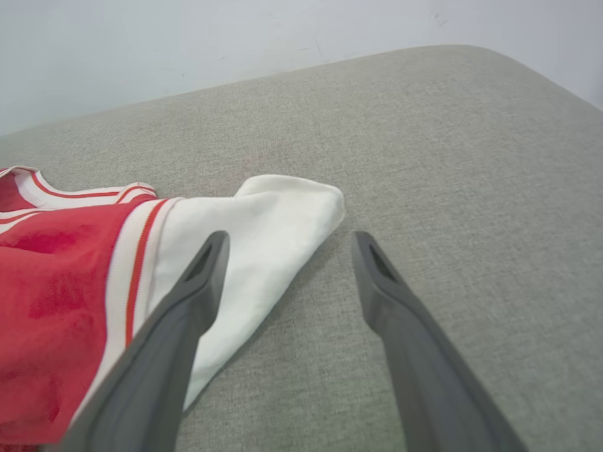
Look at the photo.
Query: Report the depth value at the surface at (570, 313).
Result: 14.7 cm.
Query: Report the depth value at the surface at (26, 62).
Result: 44.3 cm.
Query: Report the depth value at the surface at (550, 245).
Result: 17.1 cm.
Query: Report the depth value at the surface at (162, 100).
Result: 35.5 cm.
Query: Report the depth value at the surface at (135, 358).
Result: 6.2 cm.
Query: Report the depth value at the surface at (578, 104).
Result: 26.3 cm.
